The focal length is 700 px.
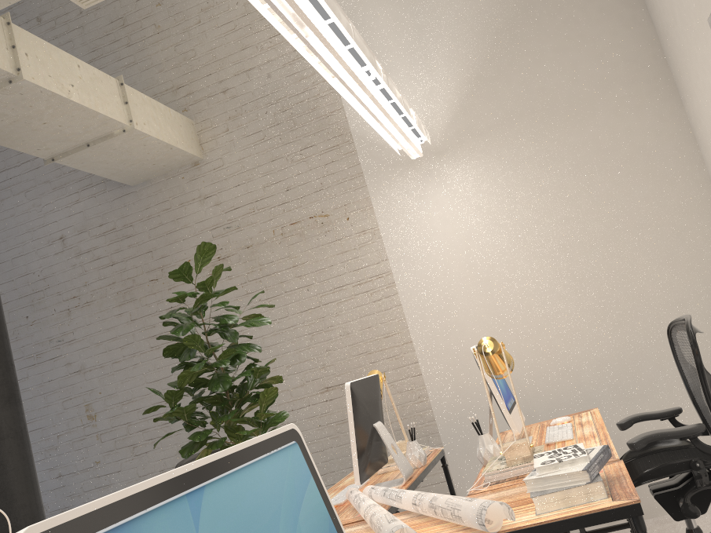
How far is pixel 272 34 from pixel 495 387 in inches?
122

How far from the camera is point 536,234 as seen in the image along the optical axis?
427 centimetres

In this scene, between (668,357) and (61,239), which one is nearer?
(668,357)

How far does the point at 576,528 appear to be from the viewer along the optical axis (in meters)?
1.80

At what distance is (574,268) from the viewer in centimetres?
419

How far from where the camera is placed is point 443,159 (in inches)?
176

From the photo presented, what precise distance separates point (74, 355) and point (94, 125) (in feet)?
6.37

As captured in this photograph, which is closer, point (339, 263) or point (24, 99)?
point (24, 99)

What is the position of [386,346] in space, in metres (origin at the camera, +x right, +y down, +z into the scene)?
(0.20, 0.52, 4.48)

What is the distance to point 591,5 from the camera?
4270mm

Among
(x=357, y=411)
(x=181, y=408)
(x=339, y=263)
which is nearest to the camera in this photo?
(x=181, y=408)

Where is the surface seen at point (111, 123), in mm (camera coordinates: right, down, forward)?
(-1394, -817, 4015)

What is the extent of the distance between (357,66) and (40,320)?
3.55 m

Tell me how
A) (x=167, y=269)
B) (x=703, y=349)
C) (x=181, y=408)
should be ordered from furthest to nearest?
(x=167, y=269), (x=703, y=349), (x=181, y=408)

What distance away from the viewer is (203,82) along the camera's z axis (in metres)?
5.00

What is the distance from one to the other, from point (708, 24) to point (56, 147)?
3553mm

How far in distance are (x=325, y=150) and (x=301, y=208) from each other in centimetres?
42

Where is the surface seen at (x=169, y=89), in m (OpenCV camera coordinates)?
(-1.35, -1.28, 5.07)

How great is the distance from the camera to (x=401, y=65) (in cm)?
459

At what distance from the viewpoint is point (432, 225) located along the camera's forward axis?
4.45 meters

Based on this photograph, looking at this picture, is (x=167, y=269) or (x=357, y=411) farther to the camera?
(x=167, y=269)

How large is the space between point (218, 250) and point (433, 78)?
1.87 meters

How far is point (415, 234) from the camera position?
14.7 feet
